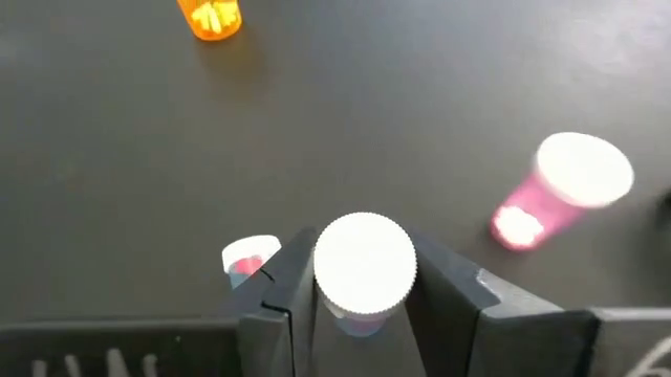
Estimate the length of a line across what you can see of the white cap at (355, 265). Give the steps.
Real size ≈ 2.6 cm
Endpoints: (320, 235), (400, 302)
Size in pixels = √((400 - 320)² + (302 - 235)²) = 104 px
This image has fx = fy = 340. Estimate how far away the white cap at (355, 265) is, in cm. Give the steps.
Distance = focal length · real size / size in pixels = 340 · 2.6 / 104 = 8.5 cm
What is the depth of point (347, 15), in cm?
26.0
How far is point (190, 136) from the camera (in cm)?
21.2
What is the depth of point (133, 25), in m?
0.27
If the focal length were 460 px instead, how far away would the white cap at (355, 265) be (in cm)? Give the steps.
Distance = focal length · real size / size in pixels = 460 · 2.6 / 104 = 11.5 cm
